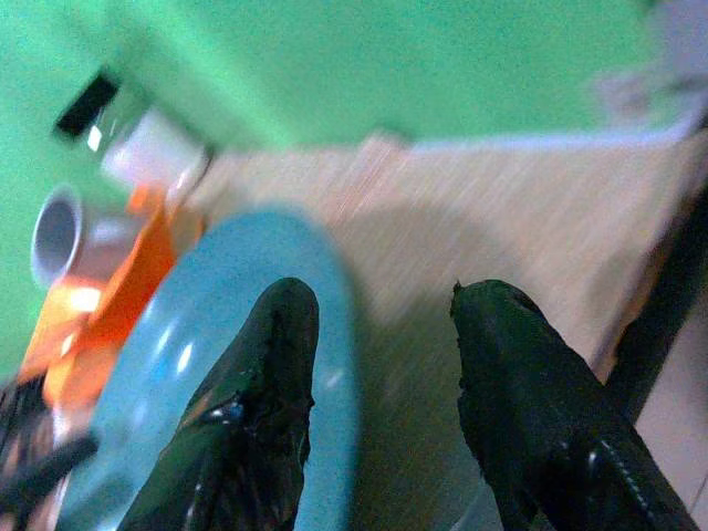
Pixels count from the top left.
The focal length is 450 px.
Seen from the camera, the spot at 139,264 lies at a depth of thirteen inches.
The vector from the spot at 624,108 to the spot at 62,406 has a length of eighteen inches.
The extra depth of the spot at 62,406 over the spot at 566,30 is ten inches.
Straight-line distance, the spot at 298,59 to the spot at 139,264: eight inches.
